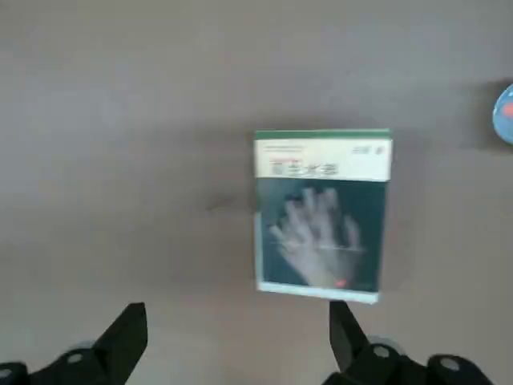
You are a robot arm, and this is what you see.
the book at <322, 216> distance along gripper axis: 10.4 in.
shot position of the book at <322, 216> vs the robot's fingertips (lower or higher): Higher.
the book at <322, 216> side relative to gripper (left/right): Right.
